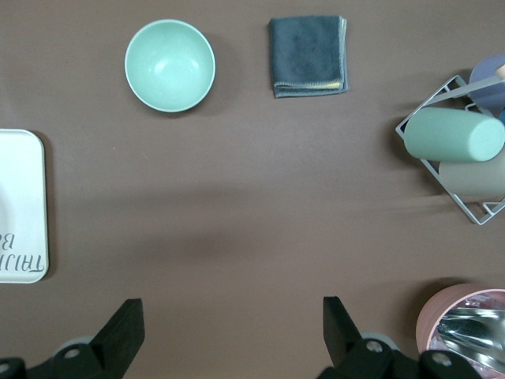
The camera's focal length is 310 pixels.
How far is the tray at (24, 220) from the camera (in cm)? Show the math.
True span ≈ 26.5 cm
Edges: (24, 130), (24, 283)
Span in the image = 283 - 130 = 153 px
Depth = focal length * true span / span in the image = 310 * 26.5 / 153 = 53.7 cm
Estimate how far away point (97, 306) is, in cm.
54.5
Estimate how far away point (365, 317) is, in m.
0.547
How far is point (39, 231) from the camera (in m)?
0.528
